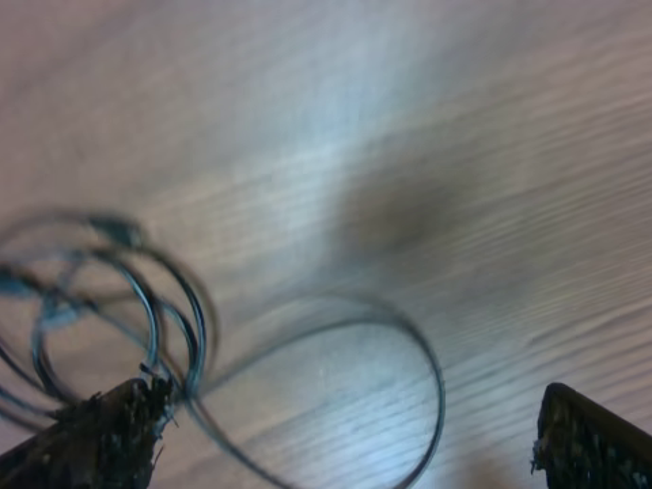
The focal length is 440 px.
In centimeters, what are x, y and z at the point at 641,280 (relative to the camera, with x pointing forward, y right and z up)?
(26.1, 19.8, -2.3)

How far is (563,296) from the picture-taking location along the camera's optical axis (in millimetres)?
269

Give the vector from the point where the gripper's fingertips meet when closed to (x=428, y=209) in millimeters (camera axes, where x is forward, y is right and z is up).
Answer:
(173, 57, 56)

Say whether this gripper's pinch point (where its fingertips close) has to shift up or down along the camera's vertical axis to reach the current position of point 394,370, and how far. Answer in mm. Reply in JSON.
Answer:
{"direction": "down", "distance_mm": 49}

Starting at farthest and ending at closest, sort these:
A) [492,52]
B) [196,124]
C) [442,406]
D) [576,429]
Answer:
[442,406], [196,124], [492,52], [576,429]

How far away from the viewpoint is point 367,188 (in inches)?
10.58

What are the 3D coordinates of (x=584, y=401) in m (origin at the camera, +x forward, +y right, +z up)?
(0.078, 0.048, -0.029)

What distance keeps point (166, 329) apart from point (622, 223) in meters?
0.30

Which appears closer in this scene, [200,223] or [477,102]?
[477,102]

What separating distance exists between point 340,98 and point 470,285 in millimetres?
141

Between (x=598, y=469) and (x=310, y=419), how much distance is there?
10.04 inches

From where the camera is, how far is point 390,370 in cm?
29.3

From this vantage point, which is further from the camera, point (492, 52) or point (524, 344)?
point (524, 344)

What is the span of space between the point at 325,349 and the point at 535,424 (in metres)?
0.15

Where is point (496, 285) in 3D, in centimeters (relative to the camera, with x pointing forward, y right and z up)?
(27.3, 10.8, -2.6)

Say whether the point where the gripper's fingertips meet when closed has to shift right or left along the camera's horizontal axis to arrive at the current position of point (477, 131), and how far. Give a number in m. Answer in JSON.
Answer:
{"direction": "right", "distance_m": 0.084}

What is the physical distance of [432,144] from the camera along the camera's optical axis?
0.850 feet

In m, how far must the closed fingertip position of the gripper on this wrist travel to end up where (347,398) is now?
0.22

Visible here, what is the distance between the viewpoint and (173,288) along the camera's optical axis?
297 millimetres

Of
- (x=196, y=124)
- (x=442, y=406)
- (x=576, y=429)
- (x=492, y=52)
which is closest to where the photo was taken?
(x=576, y=429)

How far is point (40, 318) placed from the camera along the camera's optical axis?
31.2 centimetres

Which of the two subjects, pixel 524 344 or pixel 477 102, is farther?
pixel 524 344

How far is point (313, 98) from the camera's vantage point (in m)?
0.26

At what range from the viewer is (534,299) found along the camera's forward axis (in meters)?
0.27

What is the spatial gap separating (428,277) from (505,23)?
0.507 ft

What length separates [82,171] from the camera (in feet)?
0.94

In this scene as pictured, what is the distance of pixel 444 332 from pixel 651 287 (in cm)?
13.2
